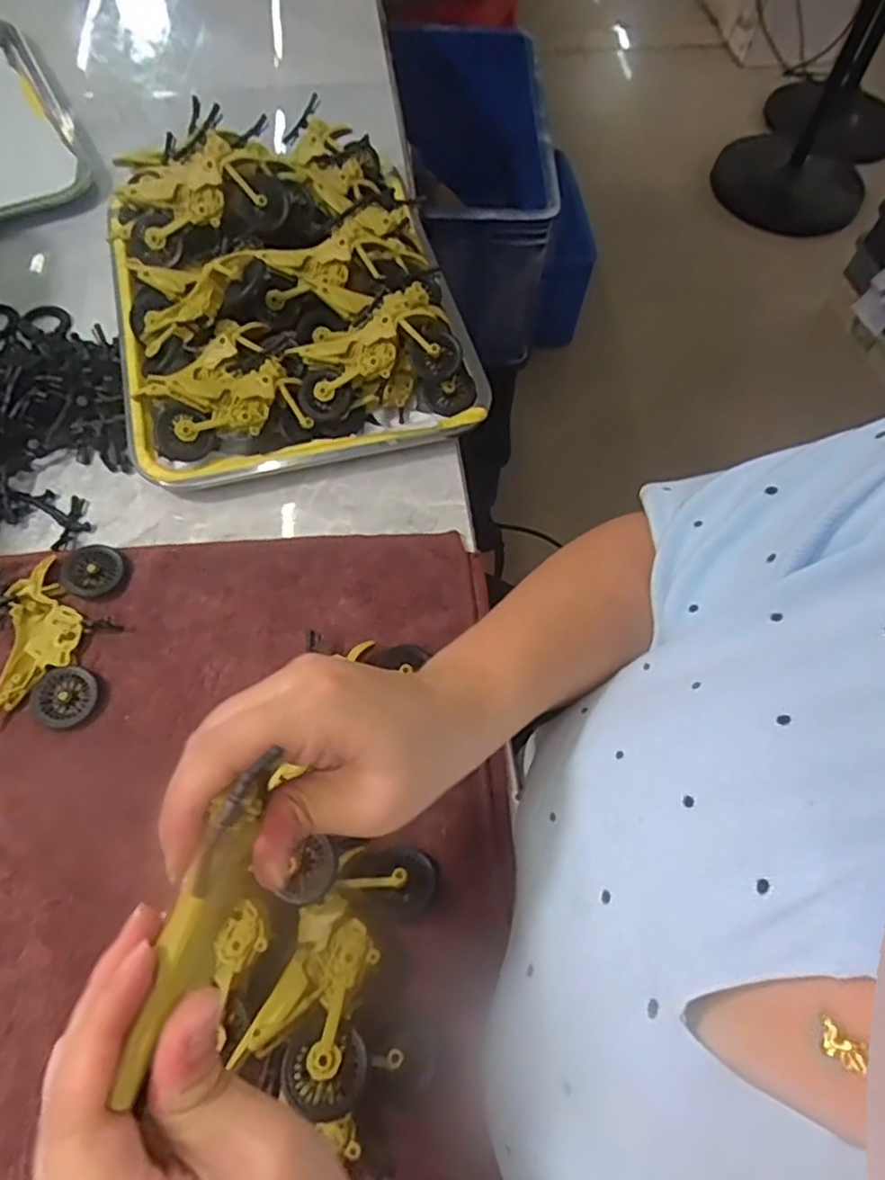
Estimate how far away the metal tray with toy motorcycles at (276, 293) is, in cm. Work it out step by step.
Opposite edges: (313, 96), (313, 466)
Physical size ~ 28.4 cm
Apparent size = 466 - 96 = 370 px
Focal length ~ 680 px
Distance = focal length * physical size / apparent size = 680 * 28.4 / 370 = 52.2 cm
